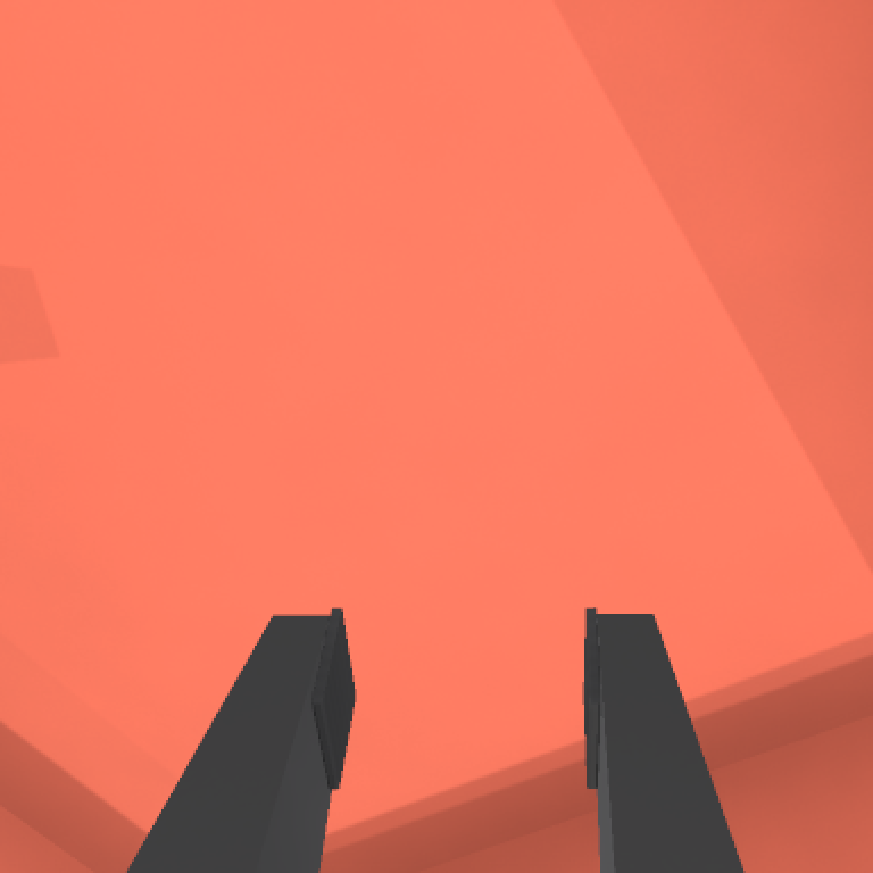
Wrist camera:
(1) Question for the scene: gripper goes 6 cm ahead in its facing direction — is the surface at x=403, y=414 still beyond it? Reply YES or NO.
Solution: YES
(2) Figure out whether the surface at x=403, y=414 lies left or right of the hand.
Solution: Looks like left.
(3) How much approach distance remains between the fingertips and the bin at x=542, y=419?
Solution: Approx. 82 mm.
